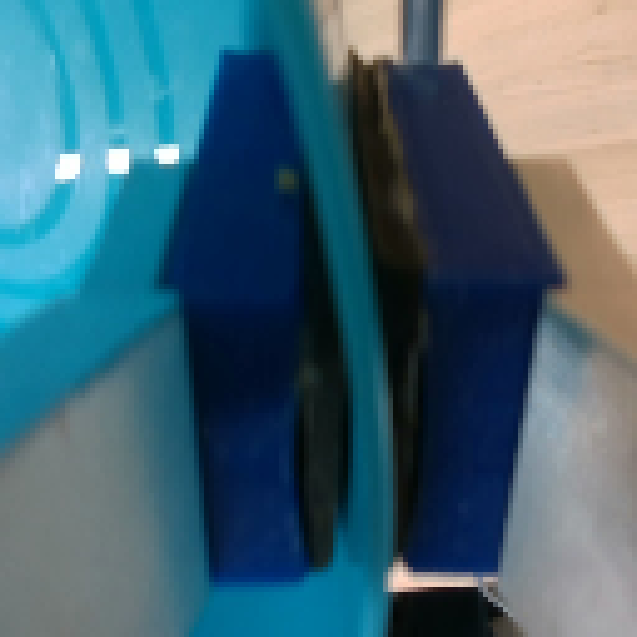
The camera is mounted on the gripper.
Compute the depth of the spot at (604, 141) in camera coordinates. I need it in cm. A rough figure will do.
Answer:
41 centimeters.
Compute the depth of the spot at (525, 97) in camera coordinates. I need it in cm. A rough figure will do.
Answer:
40 centimeters.
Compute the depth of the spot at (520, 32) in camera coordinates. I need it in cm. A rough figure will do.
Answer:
38 centimeters.
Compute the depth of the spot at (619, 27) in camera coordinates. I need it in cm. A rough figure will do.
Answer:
38 centimeters.
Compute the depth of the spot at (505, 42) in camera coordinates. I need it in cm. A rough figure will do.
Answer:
38 centimeters.
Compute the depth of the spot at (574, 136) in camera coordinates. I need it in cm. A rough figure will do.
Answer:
41 centimeters.
